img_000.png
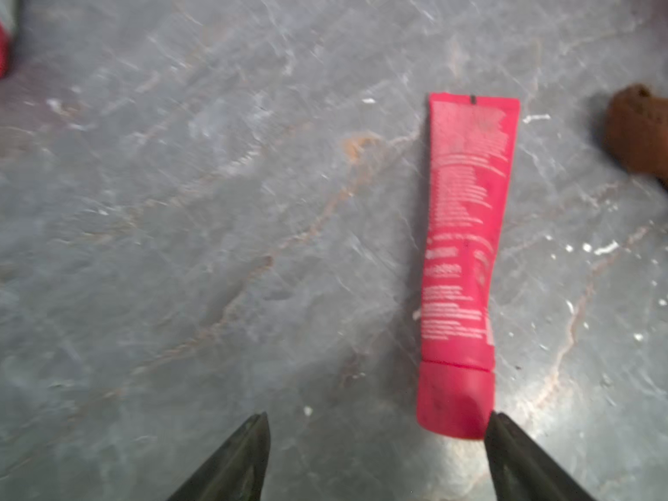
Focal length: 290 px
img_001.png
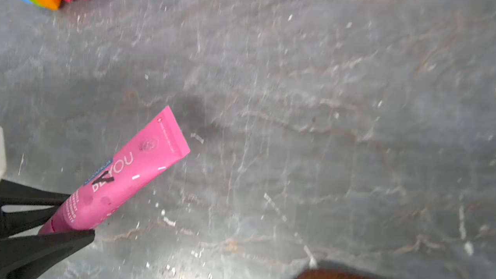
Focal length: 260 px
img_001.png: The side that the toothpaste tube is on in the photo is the left.
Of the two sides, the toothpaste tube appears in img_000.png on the right.
